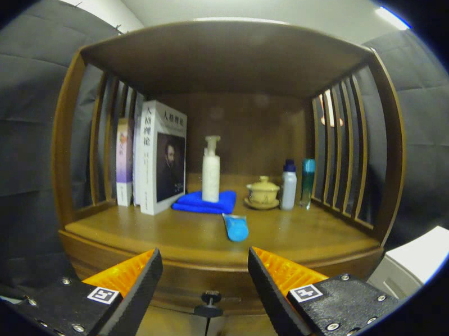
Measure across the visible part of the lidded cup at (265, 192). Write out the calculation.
Actual size ≈ 7.2 cm
Edges: (247, 192), (278, 193)
Apparent size = √((278 − 247)² + (193 − 192)²) = 31 px
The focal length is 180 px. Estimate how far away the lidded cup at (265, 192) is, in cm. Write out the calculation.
Depth = focal length × actual size ÷ apparent size = 180 × 7.2 ÷ 31 = 41.8 cm
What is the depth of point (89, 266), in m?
0.226
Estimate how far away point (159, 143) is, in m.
0.365
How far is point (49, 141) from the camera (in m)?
0.659
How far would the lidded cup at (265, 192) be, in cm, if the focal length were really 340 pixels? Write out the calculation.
Depth = focal length × actual size ÷ apparent size = 340 × 7.2 ÷ 31 = 79.0 cm
